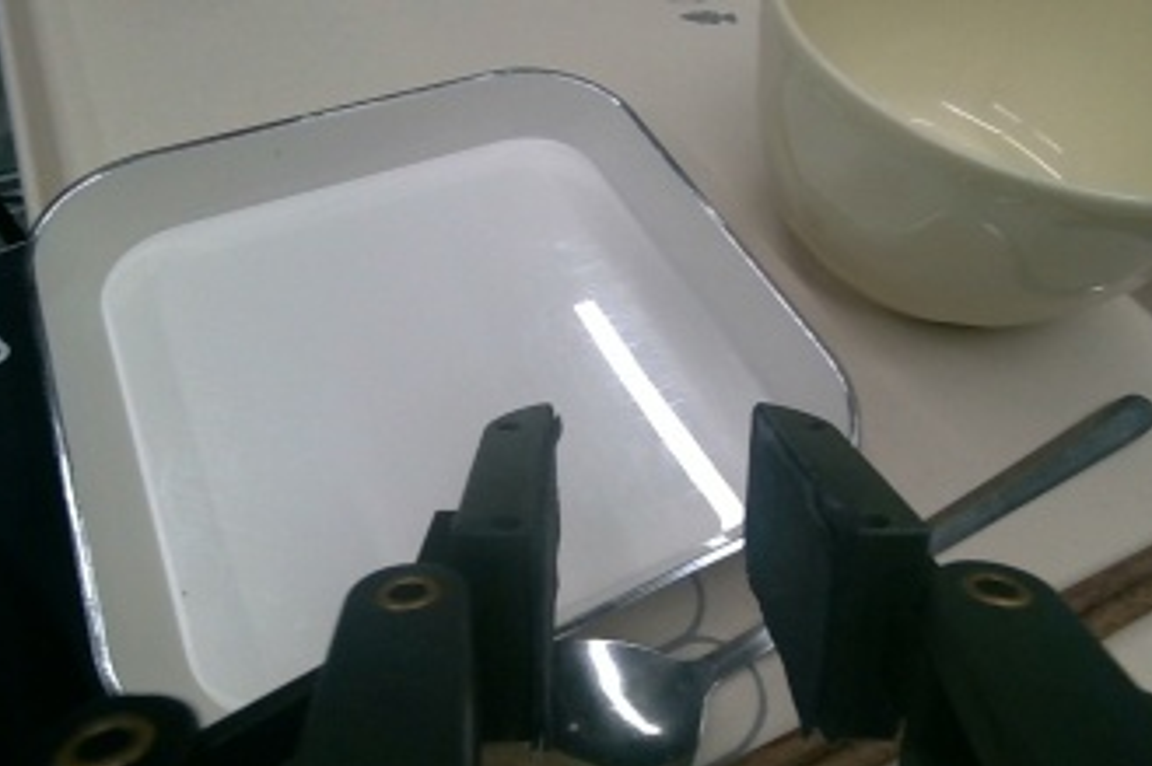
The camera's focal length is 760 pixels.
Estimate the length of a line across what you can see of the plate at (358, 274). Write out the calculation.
Physical span ≈ 16.8 cm
Edges: (68, 465), (770, 283)
Span in pixels = √((770 - 68)² + (465 - 283)²) = 725 px
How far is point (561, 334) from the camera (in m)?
0.19
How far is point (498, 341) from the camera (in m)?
0.19
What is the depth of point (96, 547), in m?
0.14
